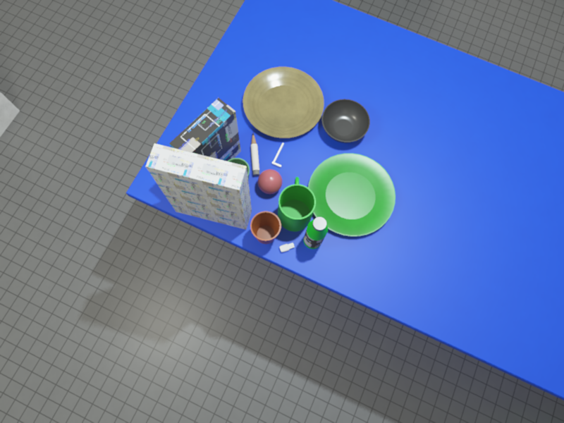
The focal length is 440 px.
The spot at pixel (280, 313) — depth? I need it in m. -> 1.752
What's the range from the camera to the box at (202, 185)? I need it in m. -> 0.892
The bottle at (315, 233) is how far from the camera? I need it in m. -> 1.016
